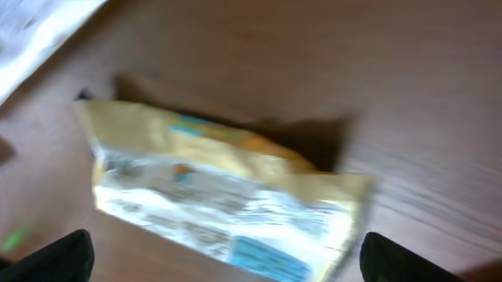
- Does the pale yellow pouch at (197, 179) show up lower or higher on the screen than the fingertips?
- Higher
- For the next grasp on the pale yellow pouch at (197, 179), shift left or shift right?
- Left
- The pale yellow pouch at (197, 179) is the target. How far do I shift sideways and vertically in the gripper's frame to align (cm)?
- Left 2.0 centimeters, down 3.0 centimeters
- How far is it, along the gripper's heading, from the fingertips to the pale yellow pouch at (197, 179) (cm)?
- Roughly 9.1 centimeters
